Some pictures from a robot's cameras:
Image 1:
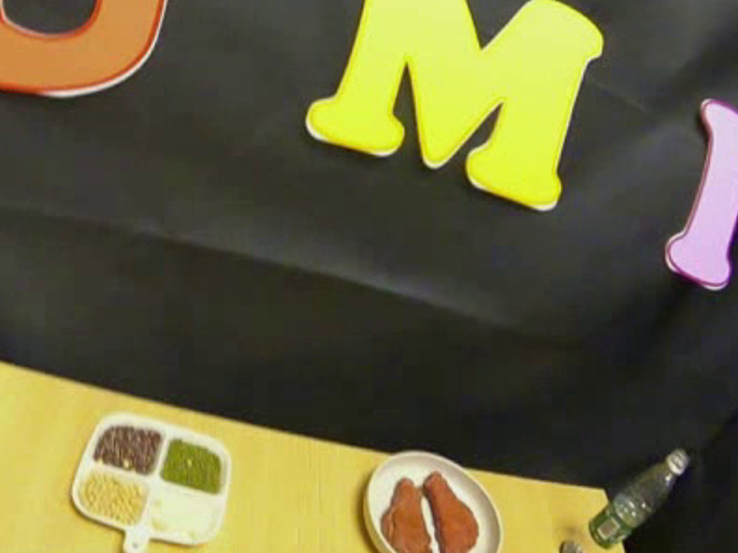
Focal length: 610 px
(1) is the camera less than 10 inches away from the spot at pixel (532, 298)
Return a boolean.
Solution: false
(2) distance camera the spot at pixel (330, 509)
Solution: 23.6 inches
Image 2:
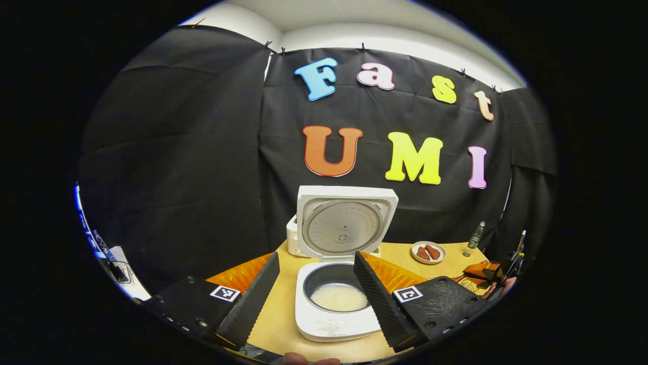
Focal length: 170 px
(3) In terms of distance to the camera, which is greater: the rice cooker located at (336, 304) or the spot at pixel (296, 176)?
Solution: the spot at pixel (296, 176)
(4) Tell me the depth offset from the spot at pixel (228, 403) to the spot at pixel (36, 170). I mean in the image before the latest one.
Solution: -7.9 inches
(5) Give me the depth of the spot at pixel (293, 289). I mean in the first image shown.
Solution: 27.2 inches
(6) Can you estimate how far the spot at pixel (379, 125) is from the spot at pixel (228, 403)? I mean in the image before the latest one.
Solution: 17.0 inches
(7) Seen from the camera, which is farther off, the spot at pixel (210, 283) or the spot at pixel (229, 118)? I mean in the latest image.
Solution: the spot at pixel (229, 118)
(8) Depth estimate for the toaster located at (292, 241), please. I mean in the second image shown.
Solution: 23.3 inches
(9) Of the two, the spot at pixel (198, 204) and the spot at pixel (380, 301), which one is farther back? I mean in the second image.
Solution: the spot at pixel (198, 204)
